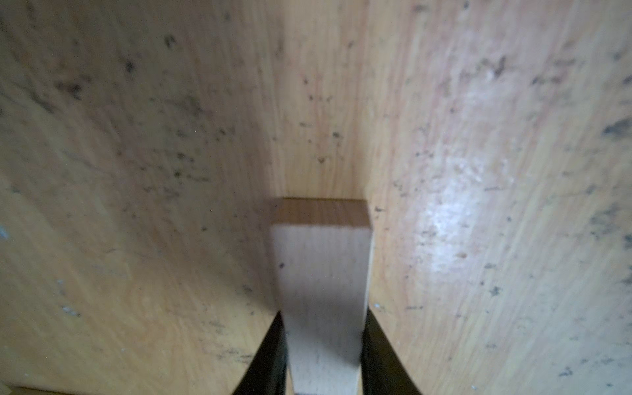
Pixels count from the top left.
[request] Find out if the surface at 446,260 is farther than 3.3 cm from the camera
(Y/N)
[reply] Y.
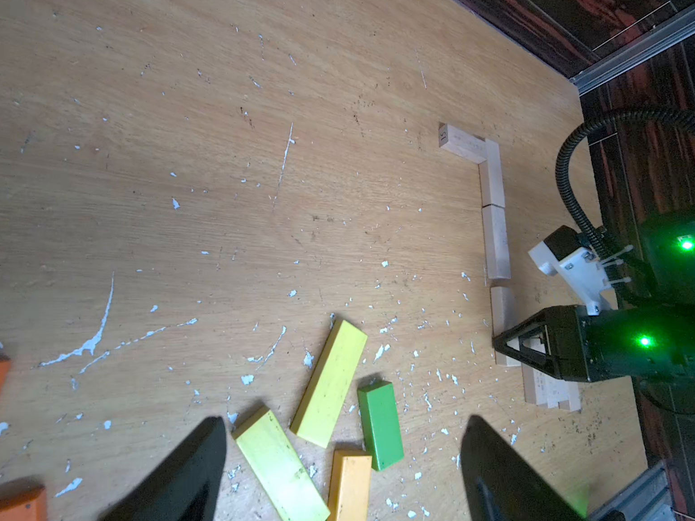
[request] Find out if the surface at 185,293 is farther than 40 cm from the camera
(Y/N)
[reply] N.
